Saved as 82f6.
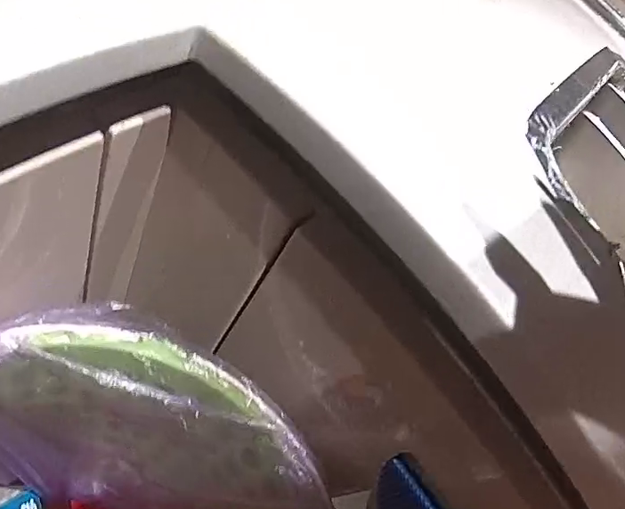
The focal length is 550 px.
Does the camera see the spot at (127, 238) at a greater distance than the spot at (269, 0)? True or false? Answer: true
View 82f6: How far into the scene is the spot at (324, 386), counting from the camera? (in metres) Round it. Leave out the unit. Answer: 0.27
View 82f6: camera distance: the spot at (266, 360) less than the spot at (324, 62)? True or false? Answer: false
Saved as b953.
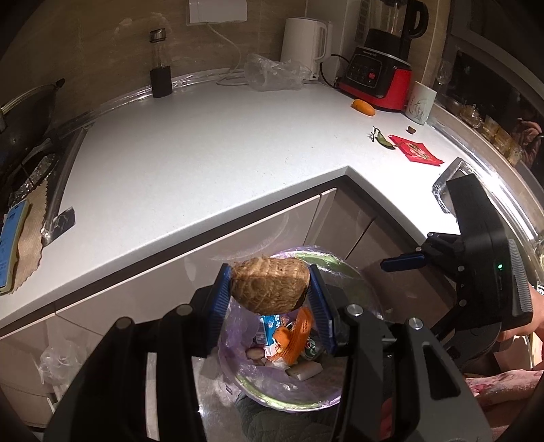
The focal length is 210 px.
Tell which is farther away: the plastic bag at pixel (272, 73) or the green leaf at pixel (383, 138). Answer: plastic bag
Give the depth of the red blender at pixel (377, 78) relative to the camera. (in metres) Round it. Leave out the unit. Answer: 0.45
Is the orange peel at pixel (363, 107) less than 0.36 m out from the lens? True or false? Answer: false
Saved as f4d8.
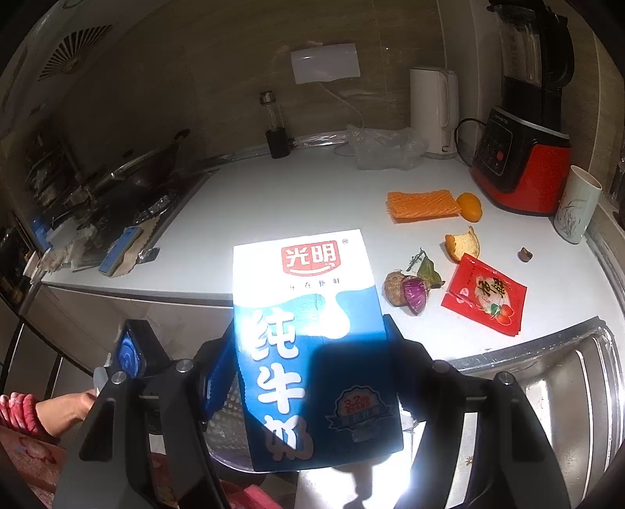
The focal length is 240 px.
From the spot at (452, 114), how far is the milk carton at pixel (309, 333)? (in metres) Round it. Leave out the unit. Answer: 0.63
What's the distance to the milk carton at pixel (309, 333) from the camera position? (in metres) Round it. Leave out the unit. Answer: 0.09
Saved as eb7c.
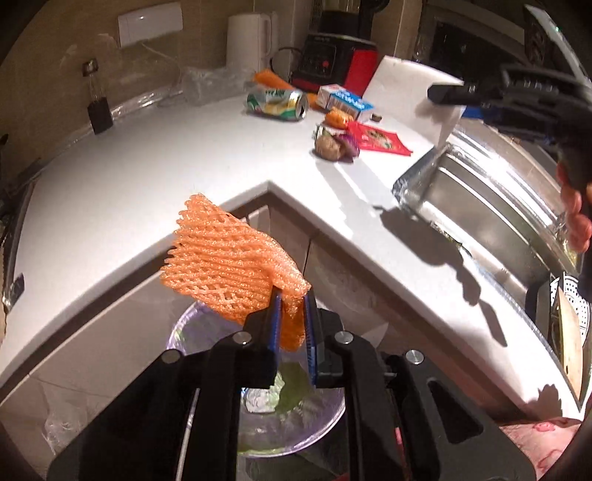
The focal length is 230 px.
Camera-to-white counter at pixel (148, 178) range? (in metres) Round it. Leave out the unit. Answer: 0.26
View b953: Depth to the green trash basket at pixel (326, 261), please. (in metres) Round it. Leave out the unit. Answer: 0.35
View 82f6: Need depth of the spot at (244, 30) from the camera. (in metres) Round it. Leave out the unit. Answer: 0.21
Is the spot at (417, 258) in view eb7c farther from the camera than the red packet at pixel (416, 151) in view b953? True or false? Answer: false
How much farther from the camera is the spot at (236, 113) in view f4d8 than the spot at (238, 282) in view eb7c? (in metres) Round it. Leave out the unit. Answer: 0.54
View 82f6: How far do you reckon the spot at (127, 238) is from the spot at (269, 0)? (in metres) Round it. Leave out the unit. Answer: 0.16
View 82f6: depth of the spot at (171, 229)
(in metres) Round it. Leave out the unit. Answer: 0.30
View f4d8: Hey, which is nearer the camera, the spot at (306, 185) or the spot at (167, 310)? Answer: spot at (167, 310)
